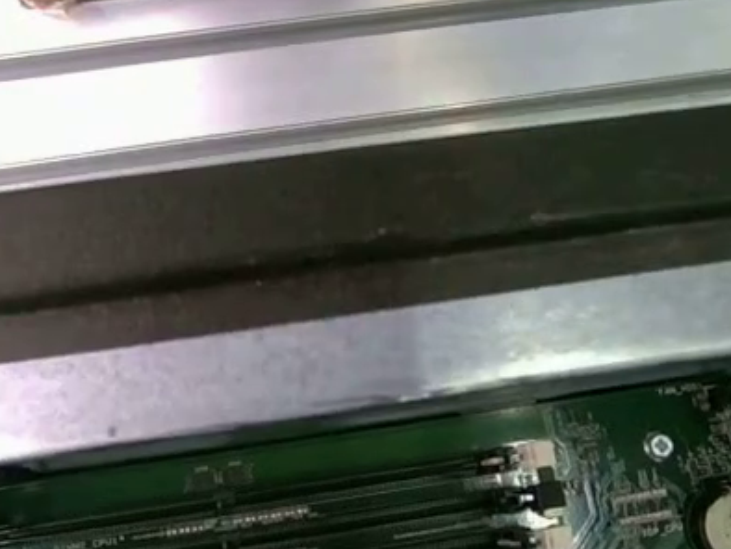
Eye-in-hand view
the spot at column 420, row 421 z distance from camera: 200 millimetres
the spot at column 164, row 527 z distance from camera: 186 millimetres
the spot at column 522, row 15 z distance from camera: 261 millimetres
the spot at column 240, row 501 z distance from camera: 190 millimetres
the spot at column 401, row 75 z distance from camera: 246 millimetres
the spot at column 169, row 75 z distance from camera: 235 millimetres
